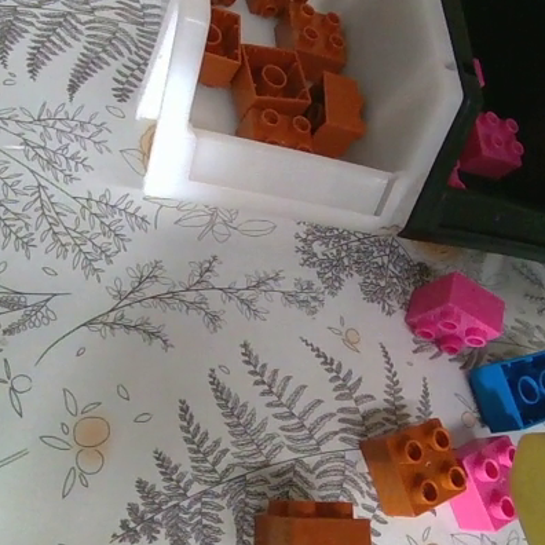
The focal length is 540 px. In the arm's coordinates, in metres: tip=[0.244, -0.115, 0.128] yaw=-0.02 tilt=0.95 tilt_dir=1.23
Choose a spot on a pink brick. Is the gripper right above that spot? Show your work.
Pink brick: pixel (483, 509)
Spot straight below the gripper: (112, 493)
Offset right in the image ≈ 0.154 m
Offset up in the image ≈ -0.008 m
Image right, in the arm's axes = (cos(yaw), sin(yaw)) = (cos(-0.02), sin(-0.02)) = (1.000, -0.020)
Image up, in the arm's axes = (-sin(yaw), cos(yaw)) = (0.020, 1.000)
Move = offset right × image right + offset up × image up = 0.154 × (1.000, -0.020) + (-0.008) × (0.020, 1.000) = (0.154, -0.011) m
Target = tip + move = (0.244, -0.115) + (0.154, -0.011) = (0.398, -0.126) m
Length of the move = √(0.154² + (-0.011)²) = 0.154 m
Lined up (within 0.02 m)? 0.154 ≥ 0.02, so no
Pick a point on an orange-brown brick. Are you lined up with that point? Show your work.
Orange-brown brick: pixel (416, 472)
Spot straight below the gripper: (112, 493)
Offset right in the image ≈ 0.119 m
Offset up in the image ≈ 0.006 m
Image right, in the arm's axes = (cos(yaw), sin(yaw)) = (cos(-0.02), sin(-0.02)) = (1.000, -0.020)
Image up, in the arm's axes = (-sin(yaw), cos(yaw)) = (0.020, 1.000)
Move = offset right × image right + offset up × image up = 0.119 × (1.000, -0.020) + 0.006 × (0.020, 1.000) = (0.119, 0.004) m
Target = tip + move = (0.244, -0.115) + (0.119, 0.004) = (0.363, -0.111) m
Length of the move = √(0.119² + 0.004²) = 0.119 m
Lined up (within 0.02 m)? 0.119 ≥ 0.02, so no
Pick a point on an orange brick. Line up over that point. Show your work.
Orange brick: pixel (308, 32)
Spot straight below the gripper: (112, 493)
Offset right in the image ≈ 0.079 m
Offset up in the image ≈ 0.224 m
Image right, in the arm's axes = (cos(yaw), sin(yaw)) = (cos(-0.02), sin(-0.02)) = (1.000, -0.020)
Image up, in the arm's axes = (-sin(yaw), cos(yaw)) = (0.020, 1.000)
Move = offset right × image right + offset up × image up = 0.079 × (1.000, -0.020) + 0.224 × (0.020, 1.000) = (0.083, 0.222) m
Target = tip + move = (0.244, -0.115) + (0.083, 0.222) = (0.327, 0.107) m
Length of the move = √(0.083² + 0.222²) = 0.237 m
Already lined up (within 0.02 m)? 0.237 ≥ 0.02, so no
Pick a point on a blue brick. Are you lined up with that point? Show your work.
Blue brick: pixel (520, 392)
Spot straight below the gripper: (112, 493)
Offset right in the image ≈ 0.184 m
Offset up in the image ≈ 0.043 m
Image right, in the arm's axes = (cos(yaw), sin(yaw)) = (cos(-0.02), sin(-0.02)) = (1.000, -0.020)
Image up, in the arm's axes = (-sin(yaw), cos(yaw)) = (0.020, 1.000)
Move = offset right × image right + offset up × image up = 0.184 × (1.000, -0.020) + 0.043 × (0.020, 1.000) = (0.185, 0.039) m
Target = tip + move = (0.244, -0.115) + (0.185, 0.039) = (0.429, -0.076) m
Length of the move = √(0.185² + 0.039²) = 0.189 m
Lined up (within 0.02 m)? 0.189 ≥ 0.02, so no
